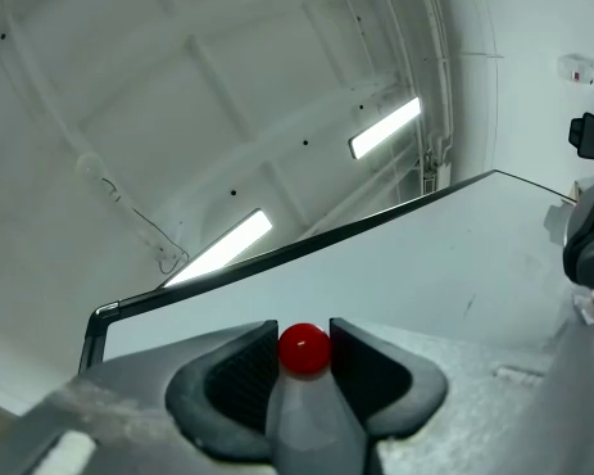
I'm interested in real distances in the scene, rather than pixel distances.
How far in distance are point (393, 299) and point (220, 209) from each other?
2.18 metres

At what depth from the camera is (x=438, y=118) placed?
242.1cm

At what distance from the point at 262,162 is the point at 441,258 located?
7.028ft

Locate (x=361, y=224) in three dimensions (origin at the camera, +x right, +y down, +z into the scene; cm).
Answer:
(8.0, -1.6, 23.3)

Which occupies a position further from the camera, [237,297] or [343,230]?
[343,230]

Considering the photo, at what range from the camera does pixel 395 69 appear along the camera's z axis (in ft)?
7.48

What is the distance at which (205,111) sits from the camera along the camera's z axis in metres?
1.59

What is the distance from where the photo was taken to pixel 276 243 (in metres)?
2.62

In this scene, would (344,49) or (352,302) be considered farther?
(344,49)

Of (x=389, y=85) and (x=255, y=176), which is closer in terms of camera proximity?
(x=255, y=176)

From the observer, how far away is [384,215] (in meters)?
0.25

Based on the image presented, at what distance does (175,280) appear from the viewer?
1.27 metres

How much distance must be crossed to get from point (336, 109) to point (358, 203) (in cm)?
142.3

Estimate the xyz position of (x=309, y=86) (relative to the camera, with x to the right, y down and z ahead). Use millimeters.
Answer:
(153, -1809, 1928)

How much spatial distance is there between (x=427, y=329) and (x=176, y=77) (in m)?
2.35

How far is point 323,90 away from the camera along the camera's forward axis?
2.02m

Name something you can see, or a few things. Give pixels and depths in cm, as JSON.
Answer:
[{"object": "magnet", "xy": [305, 349], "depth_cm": 10.7}]

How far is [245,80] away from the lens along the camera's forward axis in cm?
161.2
